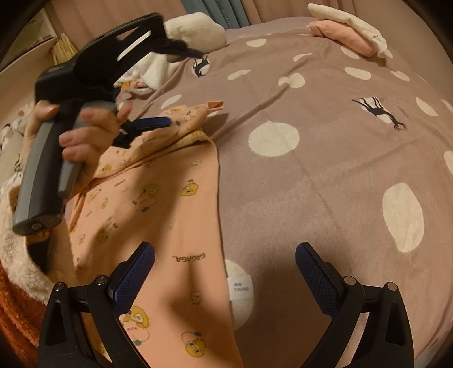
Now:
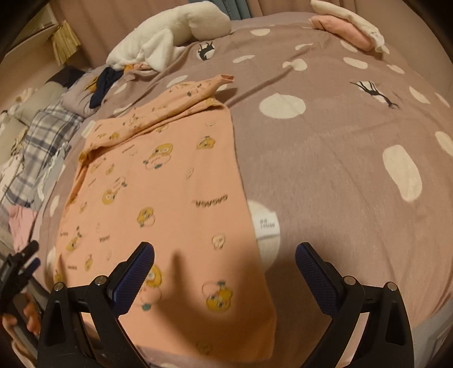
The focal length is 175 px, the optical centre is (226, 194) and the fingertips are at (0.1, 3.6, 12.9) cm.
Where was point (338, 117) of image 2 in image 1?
[334, 151]
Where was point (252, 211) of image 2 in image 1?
[228, 271]
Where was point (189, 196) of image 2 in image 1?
[170, 250]
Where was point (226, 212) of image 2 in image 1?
[204, 271]
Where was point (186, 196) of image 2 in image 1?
[168, 248]
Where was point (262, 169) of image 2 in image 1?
[242, 224]
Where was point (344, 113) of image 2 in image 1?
[342, 144]
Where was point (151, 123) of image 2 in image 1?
[140, 157]
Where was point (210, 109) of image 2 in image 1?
[197, 144]
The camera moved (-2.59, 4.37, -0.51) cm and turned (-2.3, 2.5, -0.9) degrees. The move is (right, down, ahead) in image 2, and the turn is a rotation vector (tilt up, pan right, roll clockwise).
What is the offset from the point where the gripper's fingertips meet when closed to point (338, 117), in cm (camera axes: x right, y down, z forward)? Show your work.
Match in image 1: (334, 151)
Lens distortion: too large to triangulate
Estimated depth ~ 16.8 cm
Right of the camera ~ 13.8 cm
Down from the camera ~ -9.5 cm
From the fingertips = (right, down, depth) - fingertips = (13.8, -9.5, 16.8) - (0.1, 3.6, 12.9) = (13.7, -13.1, 3.9) cm
Between the fingers? no
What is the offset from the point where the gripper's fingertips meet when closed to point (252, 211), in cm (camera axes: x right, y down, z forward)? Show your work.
Match in image 1: (228, 271)
Lens distortion: too large to triangulate
Estimated depth ~ 14.0 cm
Right of the camera = (x - centre x) * depth / focal length = (252 - 226) * 14.0 / 175 = 2.1 cm
Down from the camera = (y - centre y) * depth / focal length = (211 - 194) * 14.0 / 175 = 1.4 cm
From the fingertips = (right, down, depth) - fingertips = (2.1, 1.4, 14.0) - (0.1, 3.6, 12.9) = (2.0, -2.2, 1.1) cm
Between the fingers? no
